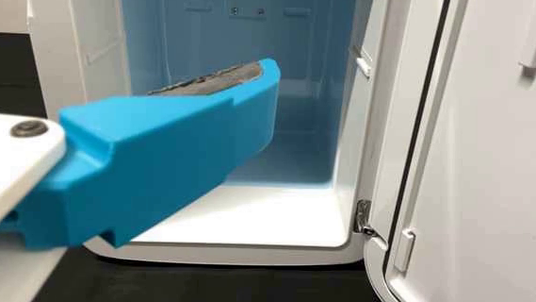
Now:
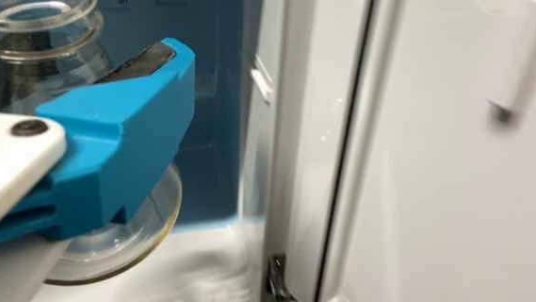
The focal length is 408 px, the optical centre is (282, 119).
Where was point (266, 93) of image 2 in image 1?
[367, 70]
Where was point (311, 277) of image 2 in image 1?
[389, 215]
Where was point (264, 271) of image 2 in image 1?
[352, 216]
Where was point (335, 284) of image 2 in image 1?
[408, 216]
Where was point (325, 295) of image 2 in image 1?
[399, 226]
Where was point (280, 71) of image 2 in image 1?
[378, 56]
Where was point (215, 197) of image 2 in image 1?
[314, 167]
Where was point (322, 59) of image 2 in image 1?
[410, 47]
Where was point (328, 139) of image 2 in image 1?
[410, 105]
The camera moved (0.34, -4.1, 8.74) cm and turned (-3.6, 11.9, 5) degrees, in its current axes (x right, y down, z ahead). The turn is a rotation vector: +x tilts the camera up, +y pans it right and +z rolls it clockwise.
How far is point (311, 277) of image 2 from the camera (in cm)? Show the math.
Same point in image 1: (389, 215)
Lens distortion: small
Without the rotation = (389, 215) rotated by (3.6, -11.9, -5) degrees = (308, 180)
Parallax in y = 180 - 277 = -97 px
Pixels from centre = 180 - 119 = 61 px
Depth = (focal length * move down - pixels from centre * move ahead) / parallax = (408 * (-4.1) - 61 * 8.74) / (-97) = (-1672.8 - 533.14) / (-97) = -2205.94 / (-97) = 22.7 cm
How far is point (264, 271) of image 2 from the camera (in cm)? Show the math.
Same point in image 1: (352, 216)
Lens distortion: small
Without the rotation = (352, 216) rotated by (3.6, -11.9, -5) degrees = (273, 185)
Parallax in y = 185 - 271 = -86 px
Pixels from centre = 185 - 119 = 66 px
Depth = (focal length * move down - pixels from centre * move ahead) / parallax = (408 * (-4.1) - 66 * 8.74) / (-86) = (-1672.8 - 576.84) / (-86) = -2249.64 / (-86) = 26.2 cm
